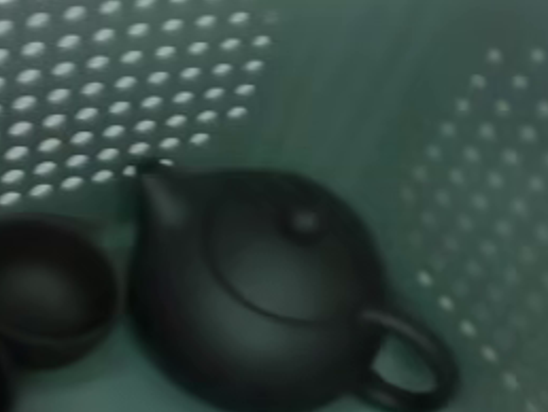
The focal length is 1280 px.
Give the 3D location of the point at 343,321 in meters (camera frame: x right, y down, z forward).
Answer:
(0.020, 0.034, 0.380)

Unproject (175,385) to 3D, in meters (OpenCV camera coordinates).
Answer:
(-0.030, 0.055, 0.394)

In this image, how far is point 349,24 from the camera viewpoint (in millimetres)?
373

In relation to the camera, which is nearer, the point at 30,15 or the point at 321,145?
the point at 30,15

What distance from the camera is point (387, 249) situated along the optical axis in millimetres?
424

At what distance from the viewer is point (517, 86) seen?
1.162 feet

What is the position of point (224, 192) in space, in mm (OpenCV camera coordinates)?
(-15, -4, 393)

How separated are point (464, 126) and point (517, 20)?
0.04 m

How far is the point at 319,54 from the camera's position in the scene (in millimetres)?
383

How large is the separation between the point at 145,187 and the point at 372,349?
0.281 feet

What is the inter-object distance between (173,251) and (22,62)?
7.7cm

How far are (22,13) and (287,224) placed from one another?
0.11 metres

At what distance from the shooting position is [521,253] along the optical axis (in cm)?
37.4

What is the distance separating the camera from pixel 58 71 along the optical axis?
1.141ft

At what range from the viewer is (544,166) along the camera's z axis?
14.01 inches

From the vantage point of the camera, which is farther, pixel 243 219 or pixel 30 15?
pixel 243 219

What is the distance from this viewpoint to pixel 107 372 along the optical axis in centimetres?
39.1

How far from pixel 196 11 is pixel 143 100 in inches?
1.37

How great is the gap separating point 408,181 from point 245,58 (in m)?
0.07

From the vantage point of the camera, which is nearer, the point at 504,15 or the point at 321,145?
the point at 504,15

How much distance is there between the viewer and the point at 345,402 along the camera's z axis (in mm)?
410
